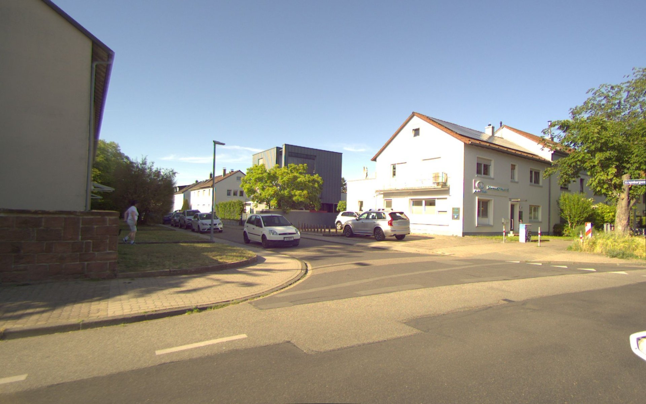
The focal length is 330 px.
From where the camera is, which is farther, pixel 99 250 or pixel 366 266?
pixel 366 266

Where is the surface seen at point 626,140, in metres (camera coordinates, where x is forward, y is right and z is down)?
(18.90, 17.20, -3.51)

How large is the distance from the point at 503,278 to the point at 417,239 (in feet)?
35.9

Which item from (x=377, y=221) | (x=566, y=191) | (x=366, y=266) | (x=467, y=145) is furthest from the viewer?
(x=566, y=191)

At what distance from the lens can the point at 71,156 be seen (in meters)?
12.0

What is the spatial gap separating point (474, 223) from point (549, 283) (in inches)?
649

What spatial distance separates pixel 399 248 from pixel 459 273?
6865 millimetres

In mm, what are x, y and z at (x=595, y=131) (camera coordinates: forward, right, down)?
(17490, 14223, -3704)

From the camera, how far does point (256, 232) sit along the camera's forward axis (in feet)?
50.0

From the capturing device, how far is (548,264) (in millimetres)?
10786

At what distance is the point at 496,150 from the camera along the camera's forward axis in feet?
80.8

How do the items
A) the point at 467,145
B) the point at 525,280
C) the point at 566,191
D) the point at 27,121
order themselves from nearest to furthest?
the point at 525,280 < the point at 27,121 < the point at 467,145 < the point at 566,191

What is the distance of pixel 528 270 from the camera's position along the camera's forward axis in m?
9.37

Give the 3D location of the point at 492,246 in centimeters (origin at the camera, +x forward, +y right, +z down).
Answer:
(1591, 800, 193)

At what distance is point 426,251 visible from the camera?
47.2 feet

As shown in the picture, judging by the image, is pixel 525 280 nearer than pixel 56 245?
No

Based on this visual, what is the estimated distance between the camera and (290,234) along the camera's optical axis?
14661 mm

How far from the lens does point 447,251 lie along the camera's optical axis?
14407 mm

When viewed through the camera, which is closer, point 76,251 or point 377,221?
point 76,251

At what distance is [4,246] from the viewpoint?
19.4 ft

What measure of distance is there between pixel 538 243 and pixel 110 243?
1893 centimetres

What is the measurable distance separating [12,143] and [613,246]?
23.3 meters

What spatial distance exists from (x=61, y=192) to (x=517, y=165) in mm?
28830
